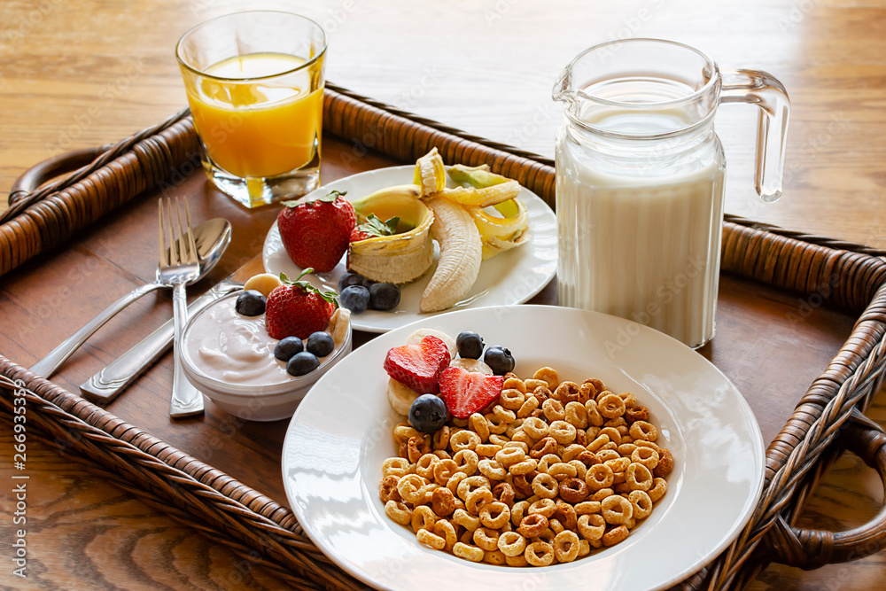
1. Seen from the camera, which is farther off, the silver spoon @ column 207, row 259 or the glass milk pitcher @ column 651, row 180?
silver spoon
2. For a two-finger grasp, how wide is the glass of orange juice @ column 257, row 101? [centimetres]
7.7
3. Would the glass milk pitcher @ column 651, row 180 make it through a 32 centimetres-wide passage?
yes
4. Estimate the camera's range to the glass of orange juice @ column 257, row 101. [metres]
0.730
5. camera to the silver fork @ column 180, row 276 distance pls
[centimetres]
69.9
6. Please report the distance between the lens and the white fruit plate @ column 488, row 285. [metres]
0.687
